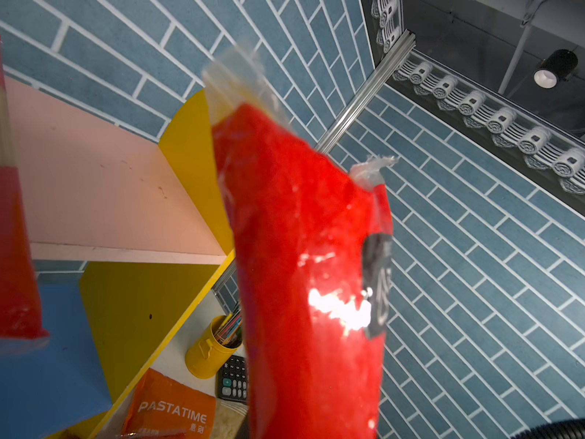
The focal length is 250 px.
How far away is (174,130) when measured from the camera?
34.2 cm

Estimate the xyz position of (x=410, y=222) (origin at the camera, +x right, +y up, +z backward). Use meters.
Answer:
(0.314, -0.010, -0.641)

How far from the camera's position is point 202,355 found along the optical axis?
0.559 meters

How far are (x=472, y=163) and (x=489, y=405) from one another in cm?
52.2

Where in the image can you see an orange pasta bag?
(171,411)

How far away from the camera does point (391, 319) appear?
626mm

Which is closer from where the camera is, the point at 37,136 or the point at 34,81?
the point at 37,136

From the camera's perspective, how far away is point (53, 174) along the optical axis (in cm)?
19.3

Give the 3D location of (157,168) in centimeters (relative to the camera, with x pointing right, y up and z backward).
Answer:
(-16.0, 5.5, -30.7)

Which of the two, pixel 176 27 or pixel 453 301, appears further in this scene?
pixel 453 301

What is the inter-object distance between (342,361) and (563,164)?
2.406 feet

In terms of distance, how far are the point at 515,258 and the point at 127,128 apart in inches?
31.68

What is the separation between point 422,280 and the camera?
60.5 centimetres

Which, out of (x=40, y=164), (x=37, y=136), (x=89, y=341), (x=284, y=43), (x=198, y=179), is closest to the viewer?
(x=40, y=164)

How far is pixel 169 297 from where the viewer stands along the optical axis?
29.9 centimetres

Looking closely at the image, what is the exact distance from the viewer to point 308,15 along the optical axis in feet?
1.621

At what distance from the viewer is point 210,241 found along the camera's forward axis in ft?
0.867

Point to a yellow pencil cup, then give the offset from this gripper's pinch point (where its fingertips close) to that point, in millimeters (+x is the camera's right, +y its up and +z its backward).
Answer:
(209, 349), offset (-191, -220, -461)

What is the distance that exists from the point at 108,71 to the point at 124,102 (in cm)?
4.2
